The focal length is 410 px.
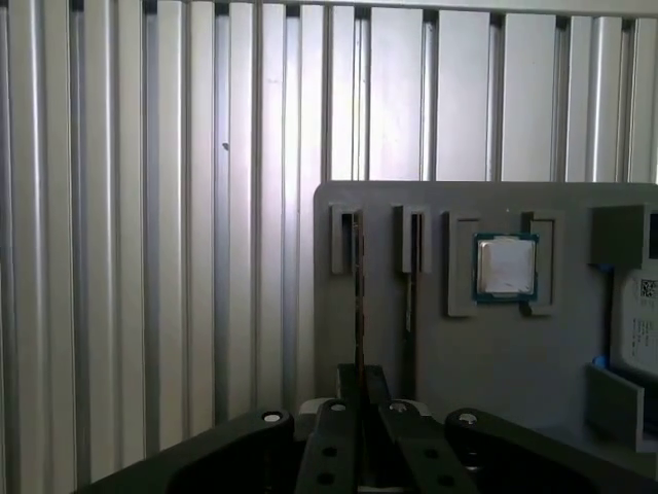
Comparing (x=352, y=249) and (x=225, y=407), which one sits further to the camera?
(x=225, y=407)

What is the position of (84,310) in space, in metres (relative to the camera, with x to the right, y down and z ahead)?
(-0.140, 0.033, 0.230)

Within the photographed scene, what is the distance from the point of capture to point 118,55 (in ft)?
0.737

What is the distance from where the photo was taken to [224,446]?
0.091 meters

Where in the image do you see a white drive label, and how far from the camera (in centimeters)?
(640,341), 21.1 centimeters

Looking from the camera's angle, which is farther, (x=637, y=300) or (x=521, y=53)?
(x=521, y=53)

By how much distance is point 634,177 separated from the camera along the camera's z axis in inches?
9.48

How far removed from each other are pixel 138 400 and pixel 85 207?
115mm

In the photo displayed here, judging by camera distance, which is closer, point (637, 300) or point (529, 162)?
point (637, 300)

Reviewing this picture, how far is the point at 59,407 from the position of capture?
23.1 centimetres

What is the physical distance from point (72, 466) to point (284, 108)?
240 millimetres

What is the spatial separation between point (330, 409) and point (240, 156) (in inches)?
6.29

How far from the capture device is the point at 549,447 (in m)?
0.088

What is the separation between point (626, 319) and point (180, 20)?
297 mm

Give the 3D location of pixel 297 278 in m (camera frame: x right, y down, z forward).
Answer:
(-0.018, 0.015, 0.234)

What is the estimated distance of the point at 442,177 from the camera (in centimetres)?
23.5

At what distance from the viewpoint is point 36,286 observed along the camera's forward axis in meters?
0.227

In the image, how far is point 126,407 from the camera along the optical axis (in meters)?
0.233
